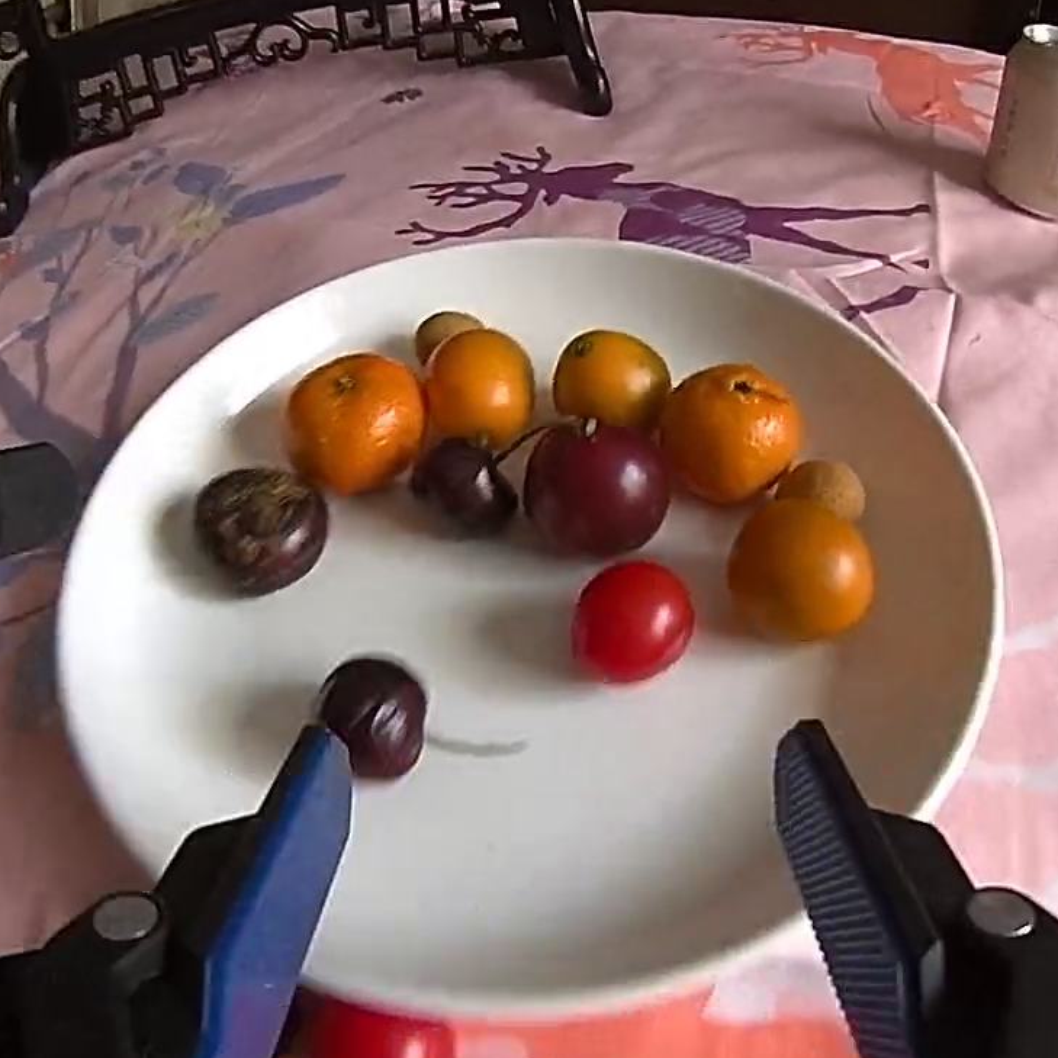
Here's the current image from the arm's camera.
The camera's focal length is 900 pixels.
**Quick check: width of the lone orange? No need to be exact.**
About 0.04 m

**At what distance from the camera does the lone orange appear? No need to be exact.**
About 0.21 m

